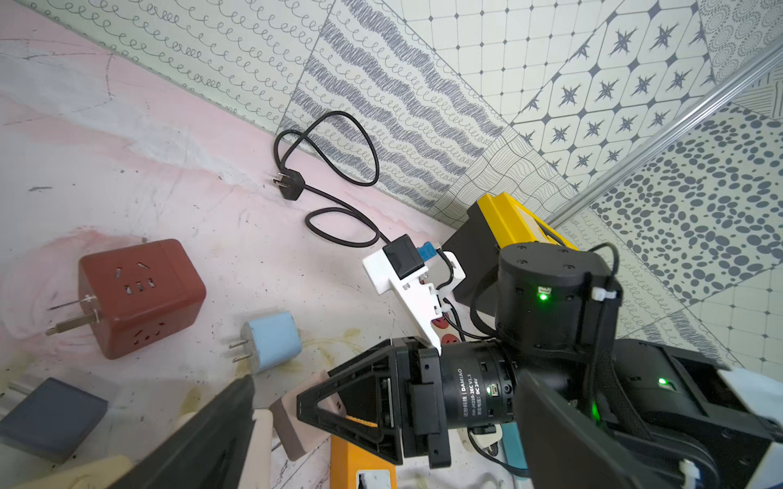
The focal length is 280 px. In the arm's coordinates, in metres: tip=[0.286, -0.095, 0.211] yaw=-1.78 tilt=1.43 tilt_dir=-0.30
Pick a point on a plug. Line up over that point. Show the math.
Plug: at (292, 418)
Going straight down, the gripper lands: below the picture
Offset right in the picture ~ 0.018 m
Offset up in the picture ~ 0.049 m
Picture right, in the arm's axes = (cos(yaw), sin(yaw)) = (cos(-1.78), sin(-1.78)) = (-0.208, -0.978)
Picture up, in the arm's axes = (-sin(yaw), cos(yaw)) = (0.978, -0.208)
Move = offset right * picture right + offset up * picture up = 0.018 * (-0.208, -0.978) + 0.049 * (0.978, -0.208) = (0.044, -0.028) m
Target = tip + move = (0.286, -0.095) + (0.044, -0.028) = (0.330, -0.123) m
Distance to move = sqrt(0.044**2 + (-0.028)**2) = 0.052 m
Already lined up (within 0.02 m)? 0.052 >= 0.02, so no
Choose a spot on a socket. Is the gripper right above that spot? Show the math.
Socket: at (263, 440)
Going straight down, the gripper lands: below the picture
Offset right in the picture ~ -0.005 m
Offset up in the picture ~ 0.022 m
Picture right, in the arm's axes = (cos(yaw), sin(yaw)) = (cos(-1.78), sin(-1.78)) = (-0.208, -0.978)
Picture up, in the arm's axes = (-sin(yaw), cos(yaw)) = (0.978, -0.208)
Move = offset right * picture right + offset up * picture up = -0.005 * (-0.208, -0.978) + 0.022 * (0.978, -0.208) = (0.023, 0.000) m
Target = tip + move = (0.286, -0.095) + (0.023, 0.000) = (0.309, -0.095) m
Distance to move = sqrt(0.023**2 + 0.000**2) = 0.023 m
Lined up (within 0.02 m)? 0.023 >= 0.02, so no
